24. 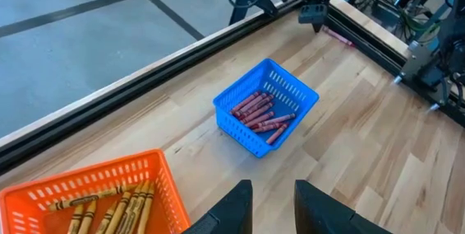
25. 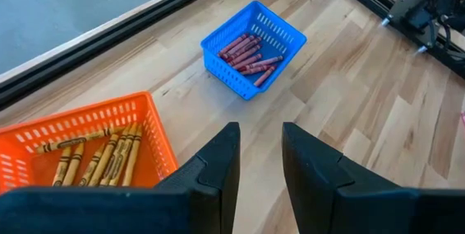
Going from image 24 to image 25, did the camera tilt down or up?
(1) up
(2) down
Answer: 2
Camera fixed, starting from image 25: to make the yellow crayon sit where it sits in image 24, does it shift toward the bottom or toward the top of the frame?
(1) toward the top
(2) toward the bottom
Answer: 2
